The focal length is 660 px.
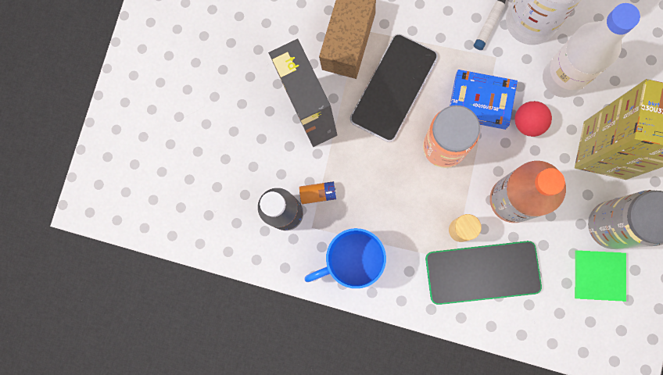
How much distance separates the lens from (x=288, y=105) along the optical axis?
3.161 feet

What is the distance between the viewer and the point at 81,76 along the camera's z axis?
177.7 cm

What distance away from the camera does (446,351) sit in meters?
1.635

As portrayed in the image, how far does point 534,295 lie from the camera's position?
2.988ft

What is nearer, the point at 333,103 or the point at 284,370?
the point at 333,103

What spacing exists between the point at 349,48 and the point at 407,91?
110 mm

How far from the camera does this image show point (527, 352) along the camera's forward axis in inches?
35.50

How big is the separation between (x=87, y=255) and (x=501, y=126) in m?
1.210

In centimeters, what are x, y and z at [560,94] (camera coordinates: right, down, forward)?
(32.5, -13.2, 93.0)

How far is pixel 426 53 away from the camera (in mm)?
953

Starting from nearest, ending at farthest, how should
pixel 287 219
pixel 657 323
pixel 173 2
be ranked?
pixel 287 219 < pixel 657 323 < pixel 173 2

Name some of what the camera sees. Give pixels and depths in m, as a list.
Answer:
- mug (353,259): 0.926 m
- phone (393,87): 0.949 m
- bottle (528,192): 0.770 m

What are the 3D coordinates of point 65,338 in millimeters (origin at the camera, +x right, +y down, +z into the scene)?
(-686, 390, 1691)

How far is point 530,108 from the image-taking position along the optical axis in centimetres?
89.6

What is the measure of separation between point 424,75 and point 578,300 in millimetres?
382

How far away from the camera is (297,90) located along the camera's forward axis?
0.781m

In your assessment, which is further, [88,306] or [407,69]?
[88,306]

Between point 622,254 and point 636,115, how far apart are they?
0.829 feet
